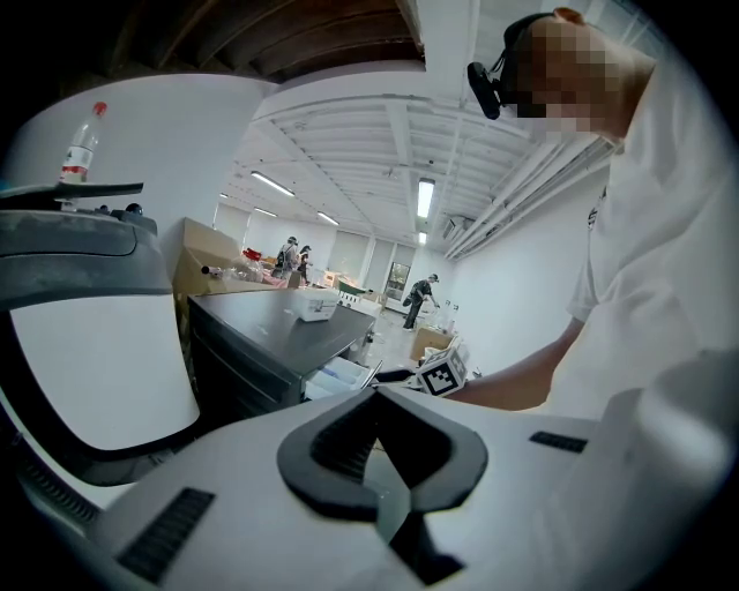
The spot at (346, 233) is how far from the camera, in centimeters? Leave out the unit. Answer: 440.7
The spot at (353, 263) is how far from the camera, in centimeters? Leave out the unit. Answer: 440.0
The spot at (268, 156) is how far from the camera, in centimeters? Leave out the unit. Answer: 232.4
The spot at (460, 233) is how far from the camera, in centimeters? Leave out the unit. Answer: 319.9
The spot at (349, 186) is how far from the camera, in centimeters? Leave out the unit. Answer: 324.5
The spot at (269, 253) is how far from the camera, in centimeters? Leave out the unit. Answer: 440.1
